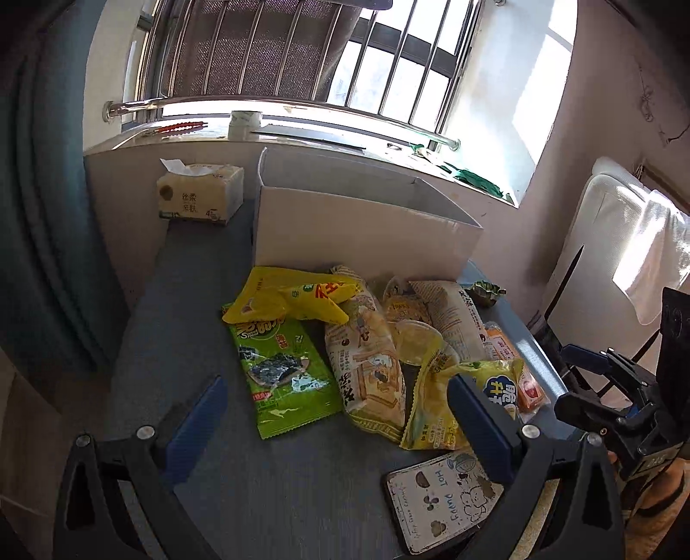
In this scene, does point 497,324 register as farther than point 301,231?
Yes

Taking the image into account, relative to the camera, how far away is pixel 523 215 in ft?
2.254

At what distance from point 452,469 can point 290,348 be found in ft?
0.594

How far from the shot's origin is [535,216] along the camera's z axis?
2.291 feet

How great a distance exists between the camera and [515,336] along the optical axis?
0.354m

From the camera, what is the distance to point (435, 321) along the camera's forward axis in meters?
0.298

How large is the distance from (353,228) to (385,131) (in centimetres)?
90.4

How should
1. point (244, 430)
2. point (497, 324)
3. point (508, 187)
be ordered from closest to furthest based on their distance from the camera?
point (244, 430) < point (497, 324) < point (508, 187)

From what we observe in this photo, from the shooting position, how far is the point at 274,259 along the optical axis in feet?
0.956

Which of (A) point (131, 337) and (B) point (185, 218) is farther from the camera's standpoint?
(B) point (185, 218)

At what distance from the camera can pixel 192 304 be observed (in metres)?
0.255

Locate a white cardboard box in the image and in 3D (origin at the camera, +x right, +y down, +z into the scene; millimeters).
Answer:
(358, 233), at (20, -72, 286)

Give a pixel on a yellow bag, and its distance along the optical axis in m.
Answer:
[293,297], 0.225 m

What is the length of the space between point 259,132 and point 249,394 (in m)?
0.584

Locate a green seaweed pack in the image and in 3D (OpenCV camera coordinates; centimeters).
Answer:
[285,375], at (-4.5, 6.3, 21.0)

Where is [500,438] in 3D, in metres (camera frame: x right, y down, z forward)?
(0.051, 0.044, 0.064)

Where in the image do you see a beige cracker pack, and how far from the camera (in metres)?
(367,366), 0.196 metres

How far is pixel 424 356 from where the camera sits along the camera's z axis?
0.237m

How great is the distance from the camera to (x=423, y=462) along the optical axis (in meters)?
0.179

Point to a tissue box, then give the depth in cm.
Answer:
(201,198), 35.2 cm

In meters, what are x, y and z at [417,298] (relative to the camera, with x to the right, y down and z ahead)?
(0.098, 0.000, 0.325)

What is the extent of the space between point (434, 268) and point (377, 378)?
0.214 metres
